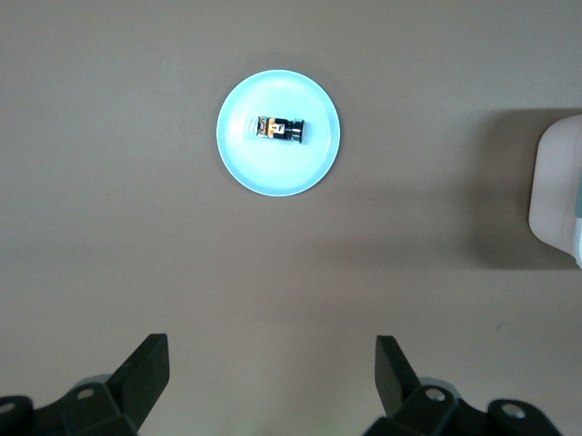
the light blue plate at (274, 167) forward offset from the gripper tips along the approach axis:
40.0 centimeters.
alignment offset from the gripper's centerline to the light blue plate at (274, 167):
Left by 2.1 centimeters and up by 11.3 centimeters.
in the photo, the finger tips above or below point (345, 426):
Above.
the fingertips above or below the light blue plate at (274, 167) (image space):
Below.
